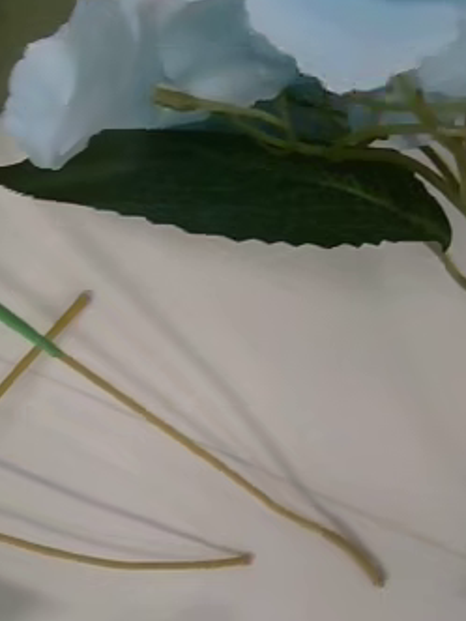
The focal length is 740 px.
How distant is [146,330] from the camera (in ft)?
0.836

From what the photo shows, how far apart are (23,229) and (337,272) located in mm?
104

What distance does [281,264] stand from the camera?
0.762ft

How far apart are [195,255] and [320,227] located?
0.083 meters

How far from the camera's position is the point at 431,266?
0.728 feet

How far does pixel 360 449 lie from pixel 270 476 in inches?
1.45

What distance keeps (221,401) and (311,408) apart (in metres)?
0.032

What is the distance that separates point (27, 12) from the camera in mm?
214

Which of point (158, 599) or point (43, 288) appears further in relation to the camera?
point (158, 599)

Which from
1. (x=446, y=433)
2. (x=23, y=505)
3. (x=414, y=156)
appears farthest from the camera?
(x=23, y=505)

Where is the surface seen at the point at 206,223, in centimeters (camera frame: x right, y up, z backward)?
(-0.5, 1.7, -15.5)

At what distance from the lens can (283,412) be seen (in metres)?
0.258

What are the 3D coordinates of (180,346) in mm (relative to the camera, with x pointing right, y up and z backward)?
(-18, -13, -255)

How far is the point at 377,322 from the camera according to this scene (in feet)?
0.768

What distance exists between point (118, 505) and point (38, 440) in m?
0.043

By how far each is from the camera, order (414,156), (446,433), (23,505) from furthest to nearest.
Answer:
1. (23,505)
2. (446,433)
3. (414,156)

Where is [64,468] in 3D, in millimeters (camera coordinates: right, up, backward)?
(-69, -65, -295)

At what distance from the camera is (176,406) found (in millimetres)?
268

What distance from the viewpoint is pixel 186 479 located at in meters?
0.283

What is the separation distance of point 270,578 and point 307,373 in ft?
0.345

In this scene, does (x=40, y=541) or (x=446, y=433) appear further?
(x=40, y=541)

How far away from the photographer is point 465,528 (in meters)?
0.264
